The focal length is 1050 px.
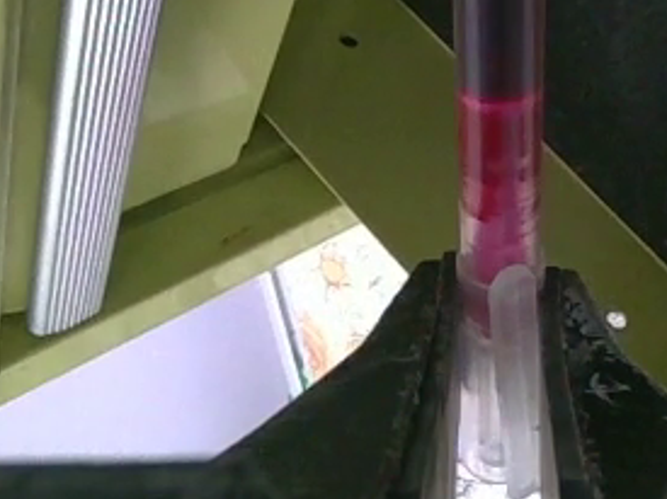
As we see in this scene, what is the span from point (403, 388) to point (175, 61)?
0.315 feet

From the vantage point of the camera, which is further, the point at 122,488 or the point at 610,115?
the point at 610,115

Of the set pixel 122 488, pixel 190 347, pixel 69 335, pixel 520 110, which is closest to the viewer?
pixel 122 488

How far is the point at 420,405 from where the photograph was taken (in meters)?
0.09

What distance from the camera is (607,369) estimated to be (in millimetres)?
99

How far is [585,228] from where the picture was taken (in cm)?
23.0

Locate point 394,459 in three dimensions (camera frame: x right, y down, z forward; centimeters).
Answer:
(0.5, 1.6, 8.1)

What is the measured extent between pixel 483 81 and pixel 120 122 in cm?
6.3

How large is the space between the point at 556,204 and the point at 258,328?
0.26 metres

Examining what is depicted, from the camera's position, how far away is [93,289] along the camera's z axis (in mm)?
189

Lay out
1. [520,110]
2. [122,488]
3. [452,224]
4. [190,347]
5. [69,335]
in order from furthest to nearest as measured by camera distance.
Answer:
[190,347] > [452,224] > [69,335] > [520,110] > [122,488]

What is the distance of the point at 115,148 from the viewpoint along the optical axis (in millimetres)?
158

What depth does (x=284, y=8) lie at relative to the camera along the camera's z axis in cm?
18.7

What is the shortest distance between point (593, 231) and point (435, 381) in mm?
140

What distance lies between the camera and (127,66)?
0.468ft

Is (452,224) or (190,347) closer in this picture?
(452,224)

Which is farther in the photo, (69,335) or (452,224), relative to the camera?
(452,224)

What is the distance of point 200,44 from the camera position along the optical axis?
17.6 centimetres

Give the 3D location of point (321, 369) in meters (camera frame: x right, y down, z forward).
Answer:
(-0.003, 0.046, 0.421)

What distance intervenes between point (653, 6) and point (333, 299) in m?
0.21

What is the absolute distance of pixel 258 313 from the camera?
468 millimetres

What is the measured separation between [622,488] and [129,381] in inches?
16.82

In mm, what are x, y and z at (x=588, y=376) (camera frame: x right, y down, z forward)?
(24, 12, 97)
